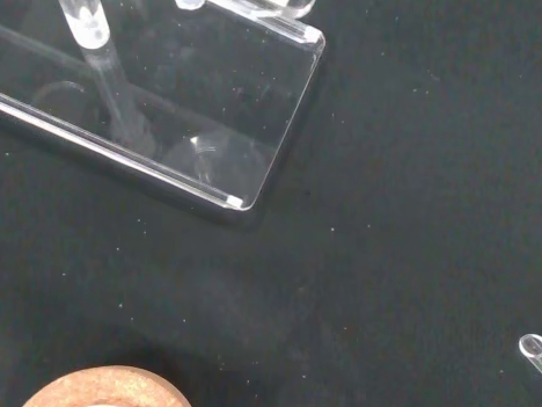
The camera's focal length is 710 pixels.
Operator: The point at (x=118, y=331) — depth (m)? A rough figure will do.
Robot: approximately 0.31 meters
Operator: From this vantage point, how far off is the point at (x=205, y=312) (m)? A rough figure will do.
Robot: approximately 0.31 meters
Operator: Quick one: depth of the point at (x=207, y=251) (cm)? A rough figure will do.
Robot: approximately 32 centimeters
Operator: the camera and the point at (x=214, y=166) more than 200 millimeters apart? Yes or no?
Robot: yes
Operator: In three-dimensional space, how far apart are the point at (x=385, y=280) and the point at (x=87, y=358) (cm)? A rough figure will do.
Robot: approximately 14 centimeters
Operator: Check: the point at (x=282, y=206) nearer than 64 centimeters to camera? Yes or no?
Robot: yes
